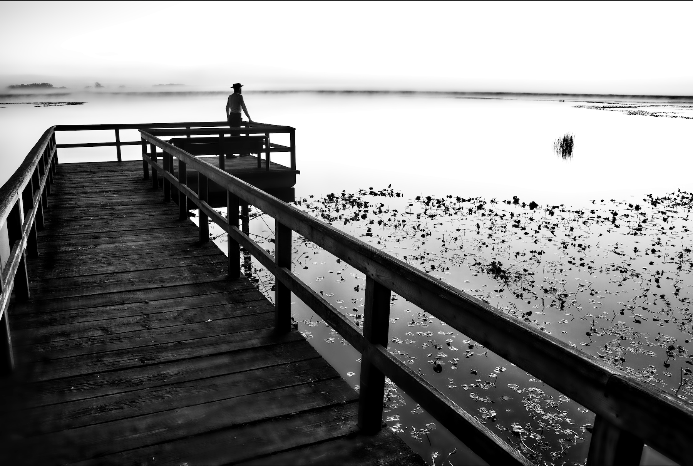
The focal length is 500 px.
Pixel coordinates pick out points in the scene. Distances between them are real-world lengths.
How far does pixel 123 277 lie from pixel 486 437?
427 centimetres

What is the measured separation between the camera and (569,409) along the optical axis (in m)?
4.80

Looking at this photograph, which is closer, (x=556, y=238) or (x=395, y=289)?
(x=395, y=289)

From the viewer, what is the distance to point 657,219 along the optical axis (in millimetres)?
11555

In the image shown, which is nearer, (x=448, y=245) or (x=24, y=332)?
(x=24, y=332)

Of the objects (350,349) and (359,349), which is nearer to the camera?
(359,349)

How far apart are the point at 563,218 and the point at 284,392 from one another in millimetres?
10605

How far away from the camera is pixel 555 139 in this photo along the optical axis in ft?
101

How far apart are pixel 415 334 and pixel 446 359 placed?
650 mm

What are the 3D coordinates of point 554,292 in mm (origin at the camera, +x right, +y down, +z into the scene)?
(3066, 876, 7398)

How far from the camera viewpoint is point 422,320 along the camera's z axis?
6.61 metres

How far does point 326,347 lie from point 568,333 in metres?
2.98

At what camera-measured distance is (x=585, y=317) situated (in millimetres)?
6578

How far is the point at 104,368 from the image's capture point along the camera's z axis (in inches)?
131

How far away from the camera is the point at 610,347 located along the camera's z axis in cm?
581

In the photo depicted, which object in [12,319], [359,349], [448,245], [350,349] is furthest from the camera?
[448,245]

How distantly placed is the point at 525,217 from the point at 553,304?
5.43 metres

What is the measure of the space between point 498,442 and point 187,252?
4.82 m

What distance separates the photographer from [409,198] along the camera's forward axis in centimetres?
1484

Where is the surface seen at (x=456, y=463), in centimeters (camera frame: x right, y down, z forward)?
(94, 196, 427)

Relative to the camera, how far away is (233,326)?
4.02m

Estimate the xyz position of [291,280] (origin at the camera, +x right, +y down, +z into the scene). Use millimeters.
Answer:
(-384, 330, 3488)

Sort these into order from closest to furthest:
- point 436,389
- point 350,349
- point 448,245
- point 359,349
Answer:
point 436,389 < point 359,349 < point 350,349 < point 448,245
